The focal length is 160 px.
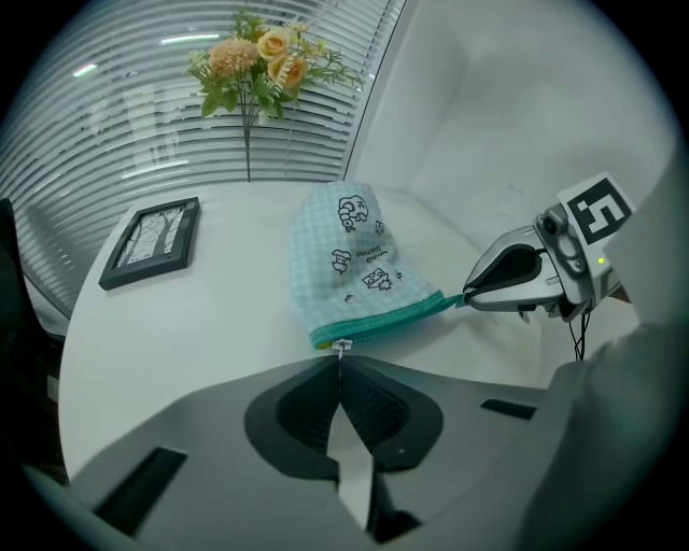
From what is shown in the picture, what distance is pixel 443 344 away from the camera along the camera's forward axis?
160mm

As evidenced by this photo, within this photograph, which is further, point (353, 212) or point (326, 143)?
point (326, 143)

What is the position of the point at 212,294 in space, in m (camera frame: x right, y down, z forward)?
(-0.130, 0.018, 0.135)

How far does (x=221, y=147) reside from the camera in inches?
9.20

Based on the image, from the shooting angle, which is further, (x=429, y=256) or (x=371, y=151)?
(x=371, y=151)

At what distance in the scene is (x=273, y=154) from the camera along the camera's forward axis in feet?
1.002

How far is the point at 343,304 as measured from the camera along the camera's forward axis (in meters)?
0.148

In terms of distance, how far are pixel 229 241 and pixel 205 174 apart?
0.238m

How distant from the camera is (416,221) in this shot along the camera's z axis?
1.251ft

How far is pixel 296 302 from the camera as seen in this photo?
0.146 metres

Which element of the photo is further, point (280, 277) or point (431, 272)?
point (431, 272)

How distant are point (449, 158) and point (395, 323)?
555mm

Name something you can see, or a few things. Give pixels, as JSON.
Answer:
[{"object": "flowers", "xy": [263, 60]}]

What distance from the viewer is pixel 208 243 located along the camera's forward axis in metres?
0.175

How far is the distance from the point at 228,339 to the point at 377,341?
0.436ft

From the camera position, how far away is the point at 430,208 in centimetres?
50.0

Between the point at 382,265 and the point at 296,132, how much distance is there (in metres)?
0.365

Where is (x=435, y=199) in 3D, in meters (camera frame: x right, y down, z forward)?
(0.310, -0.259, 0.477)
